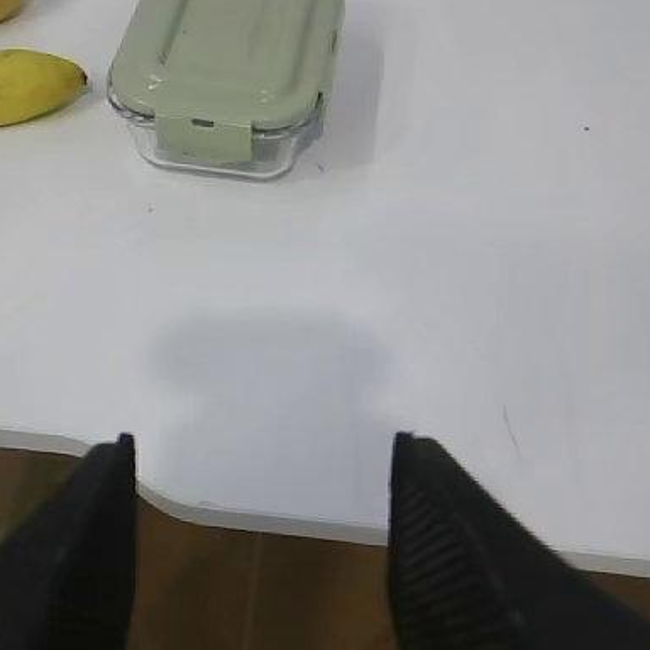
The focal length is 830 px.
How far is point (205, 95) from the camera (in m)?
0.379
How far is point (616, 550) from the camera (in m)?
0.320
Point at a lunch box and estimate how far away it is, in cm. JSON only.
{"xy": [229, 56], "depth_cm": 38.9}
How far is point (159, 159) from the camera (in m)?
0.433
